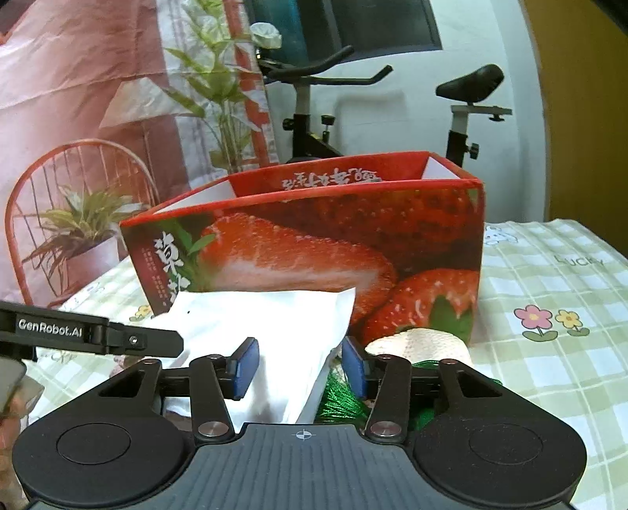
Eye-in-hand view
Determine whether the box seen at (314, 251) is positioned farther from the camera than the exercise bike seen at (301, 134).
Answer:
No.
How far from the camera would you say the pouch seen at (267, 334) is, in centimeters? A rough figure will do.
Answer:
Around 16 cm.
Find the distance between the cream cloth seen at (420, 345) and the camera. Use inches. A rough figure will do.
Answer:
Around 7 in.
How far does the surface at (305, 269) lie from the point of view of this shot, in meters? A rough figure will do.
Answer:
Around 0.20 m.
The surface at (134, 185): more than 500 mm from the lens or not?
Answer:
Yes.
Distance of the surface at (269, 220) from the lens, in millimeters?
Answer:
Around 195 mm.
